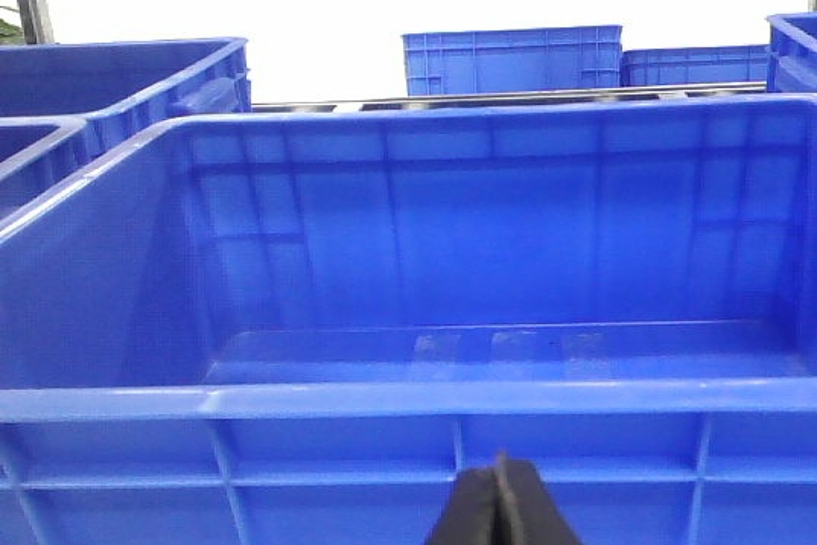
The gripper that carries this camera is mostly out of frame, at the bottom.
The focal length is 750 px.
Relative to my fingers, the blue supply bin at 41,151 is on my left.
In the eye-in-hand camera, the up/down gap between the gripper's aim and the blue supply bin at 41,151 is 0.3 in up.
